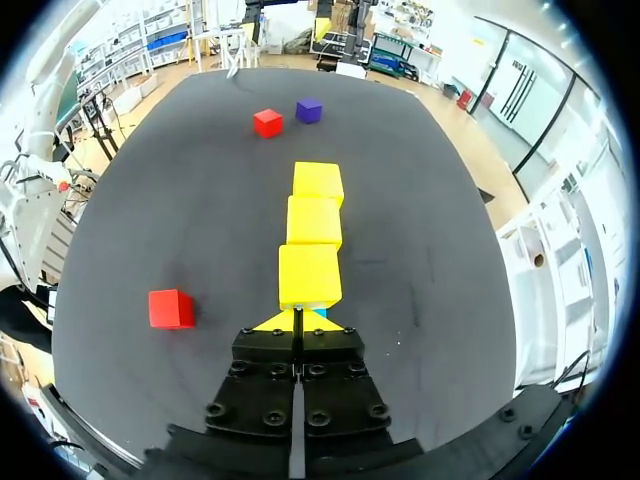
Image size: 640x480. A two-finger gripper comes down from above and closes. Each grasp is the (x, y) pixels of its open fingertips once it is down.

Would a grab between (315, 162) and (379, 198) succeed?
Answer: No

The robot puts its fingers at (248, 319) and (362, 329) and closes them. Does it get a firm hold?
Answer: No

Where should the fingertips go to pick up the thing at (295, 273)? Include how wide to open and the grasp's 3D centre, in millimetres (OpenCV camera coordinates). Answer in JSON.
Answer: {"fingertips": [[269, 236], [347, 247]], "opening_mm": 55, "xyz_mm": [1, 6, 143]}

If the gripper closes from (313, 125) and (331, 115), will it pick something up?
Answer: No

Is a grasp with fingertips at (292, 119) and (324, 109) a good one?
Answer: Yes

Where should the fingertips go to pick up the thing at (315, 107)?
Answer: [[291, 115], [324, 111]]

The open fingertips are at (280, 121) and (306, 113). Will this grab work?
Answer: No

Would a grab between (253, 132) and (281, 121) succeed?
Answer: Yes

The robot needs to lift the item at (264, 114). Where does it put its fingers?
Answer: [[248, 125], [287, 130]]

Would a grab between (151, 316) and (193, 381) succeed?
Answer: No

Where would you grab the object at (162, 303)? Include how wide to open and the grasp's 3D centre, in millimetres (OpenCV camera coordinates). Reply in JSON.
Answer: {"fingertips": [[159, 282], [198, 345]], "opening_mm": 70, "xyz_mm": [-114, 70, 151]}

